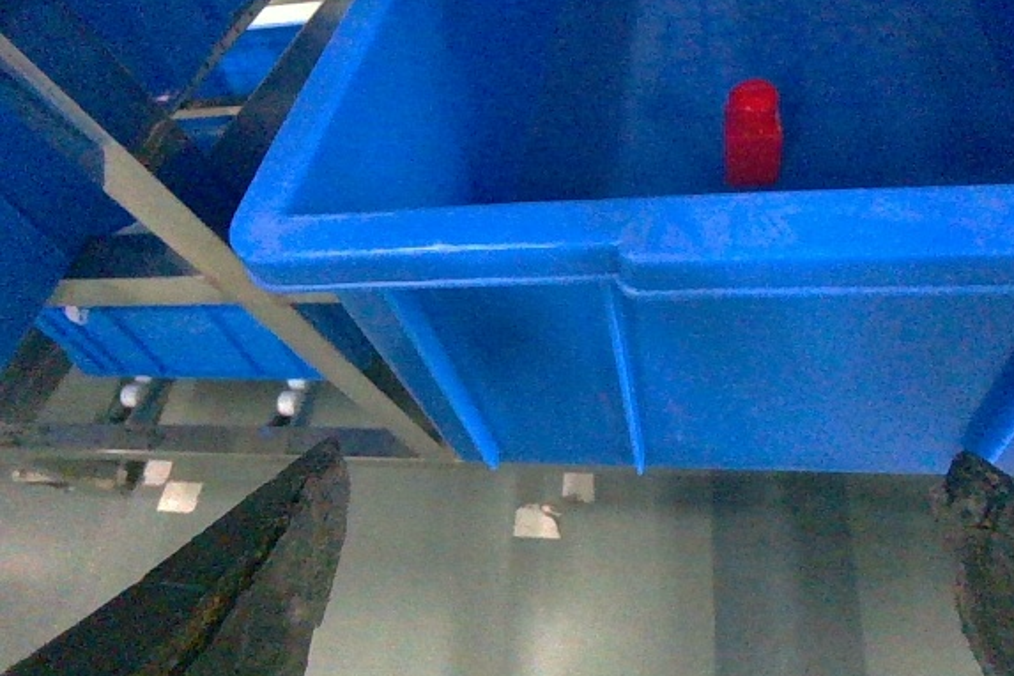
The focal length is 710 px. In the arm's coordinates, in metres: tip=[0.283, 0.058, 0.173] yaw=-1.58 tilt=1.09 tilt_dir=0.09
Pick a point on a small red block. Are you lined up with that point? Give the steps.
Small red block: pixel (752, 124)
Spot straight below the gripper: (701, 650)
Offset right in the image ≈ 0.046 m
Offset up in the image ≈ 0.251 m
Image right, in the arm's axes = (cos(yaw), sin(yaw)) = (cos(-1.58), sin(-1.58)) = (-0.009, -1.000)
Image up, in the arm's axes = (-sin(yaw), cos(yaw)) = (1.000, -0.009)
Move = offset right × image right + offset up × image up = 0.046 × (-0.009, -1.000) + 0.251 × (1.000, -0.009) = (0.251, -0.048) m
Target = tip + move = (0.283, 0.058) + (0.251, -0.048) = (0.534, 0.010) m
Distance to move = √(0.251² + (-0.048)²) = 0.256 m
Lined up (within 0.02 m)? 0.256 ≥ 0.02, so no
